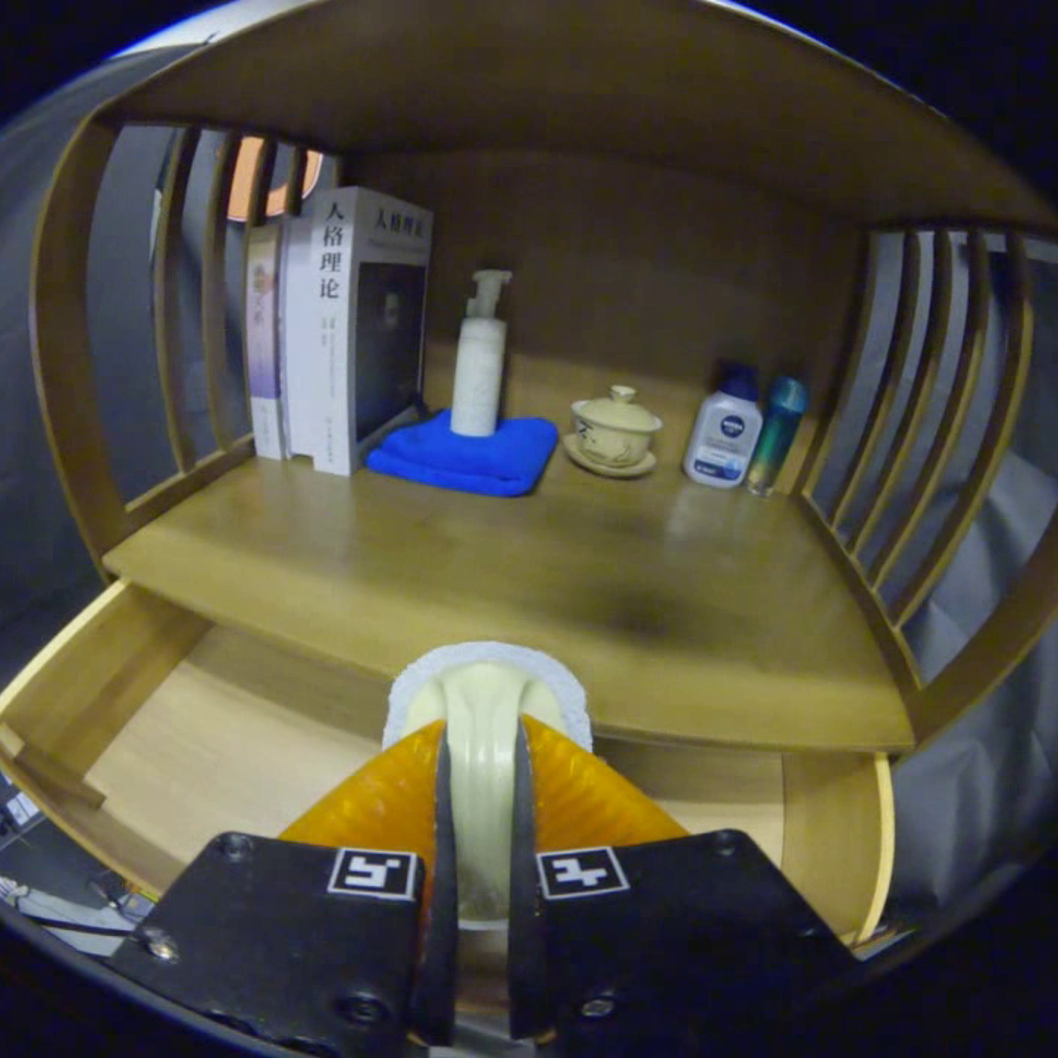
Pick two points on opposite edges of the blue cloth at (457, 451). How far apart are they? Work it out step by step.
Real span ≈ 14.4 cm
Endpoints: (379, 445), (549, 459)
Span in the image = √((549 - 379)² + (459 - 445)²) = 171 px
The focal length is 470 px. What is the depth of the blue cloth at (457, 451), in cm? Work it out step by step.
Depth = focal length · real span / span in the image = 470 · 14.4 / 171 = 39.6 cm
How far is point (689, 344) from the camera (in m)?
0.39
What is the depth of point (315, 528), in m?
0.30
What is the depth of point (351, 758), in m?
0.26
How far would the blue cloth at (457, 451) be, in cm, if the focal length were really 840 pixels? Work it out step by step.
Depth = focal length · real span / span in the image = 840 · 14.4 / 171 = 70.7 cm
